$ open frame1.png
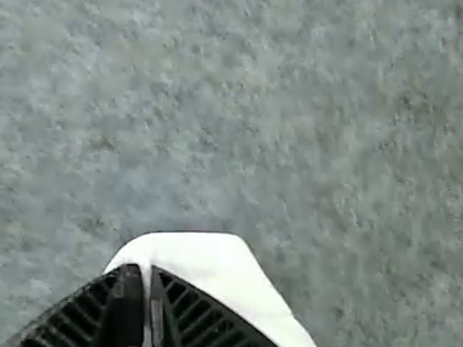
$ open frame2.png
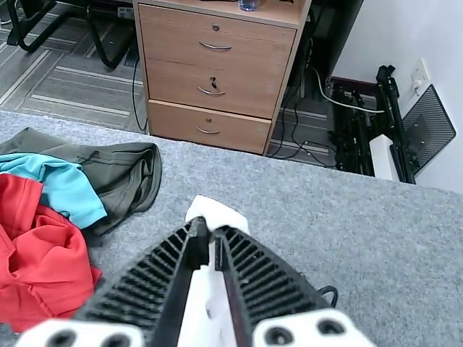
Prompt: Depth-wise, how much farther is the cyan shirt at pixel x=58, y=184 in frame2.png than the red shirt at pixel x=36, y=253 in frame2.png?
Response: 2.3 inches

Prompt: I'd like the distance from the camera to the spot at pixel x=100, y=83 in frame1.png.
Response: 5.6 inches

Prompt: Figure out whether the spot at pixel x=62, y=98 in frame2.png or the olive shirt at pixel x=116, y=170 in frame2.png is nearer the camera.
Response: the olive shirt at pixel x=116, y=170 in frame2.png

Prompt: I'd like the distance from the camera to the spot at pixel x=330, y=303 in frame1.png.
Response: 5.5 inches

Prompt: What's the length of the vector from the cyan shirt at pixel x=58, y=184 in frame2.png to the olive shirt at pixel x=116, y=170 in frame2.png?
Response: 3.0 inches

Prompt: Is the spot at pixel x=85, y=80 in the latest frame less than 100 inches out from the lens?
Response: yes

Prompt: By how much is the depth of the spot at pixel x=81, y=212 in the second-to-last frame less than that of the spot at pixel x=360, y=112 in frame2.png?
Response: 56.8 inches

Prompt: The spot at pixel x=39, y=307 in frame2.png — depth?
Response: 12.3 inches

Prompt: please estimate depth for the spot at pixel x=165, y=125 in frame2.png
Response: 52.4 inches

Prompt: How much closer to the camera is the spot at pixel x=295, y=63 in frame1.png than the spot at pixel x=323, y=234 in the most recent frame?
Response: 11.2 inches

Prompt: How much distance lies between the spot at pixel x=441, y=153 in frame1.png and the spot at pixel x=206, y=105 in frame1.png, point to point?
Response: 2.5 inches

